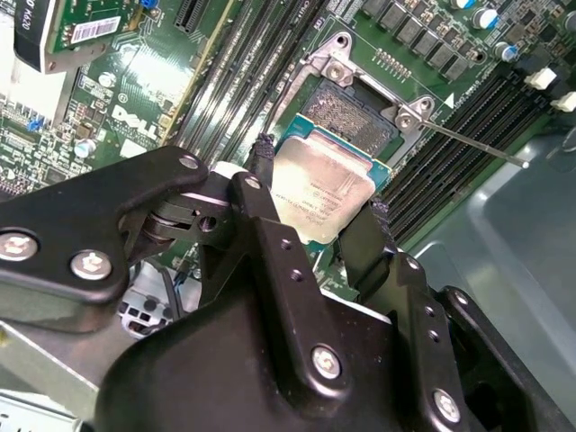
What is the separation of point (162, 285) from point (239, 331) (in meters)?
0.247

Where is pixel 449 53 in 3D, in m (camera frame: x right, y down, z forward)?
(0.078, -0.077, 0.170)

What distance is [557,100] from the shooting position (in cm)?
17.1

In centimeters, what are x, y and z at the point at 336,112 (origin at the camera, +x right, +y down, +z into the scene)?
(2.6, -5.5, 19.1)

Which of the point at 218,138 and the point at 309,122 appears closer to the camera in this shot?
the point at 309,122

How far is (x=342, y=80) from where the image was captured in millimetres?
180

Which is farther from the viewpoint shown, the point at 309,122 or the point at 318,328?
the point at 309,122

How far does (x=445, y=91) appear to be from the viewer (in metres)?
0.185

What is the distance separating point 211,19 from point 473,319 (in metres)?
0.168

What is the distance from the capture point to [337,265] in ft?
0.753

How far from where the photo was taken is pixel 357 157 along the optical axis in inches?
5.61

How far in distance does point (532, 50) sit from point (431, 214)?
99 mm

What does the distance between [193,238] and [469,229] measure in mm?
172

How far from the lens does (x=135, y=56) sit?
7.14 inches

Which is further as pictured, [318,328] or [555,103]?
[555,103]

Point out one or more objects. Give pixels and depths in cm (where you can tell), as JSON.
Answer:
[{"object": "thin wire locking lever", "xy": [477, 143]}, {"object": "cpu", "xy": [321, 190], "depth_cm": 14.3}]

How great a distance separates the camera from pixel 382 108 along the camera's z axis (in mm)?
190

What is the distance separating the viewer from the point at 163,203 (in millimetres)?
97
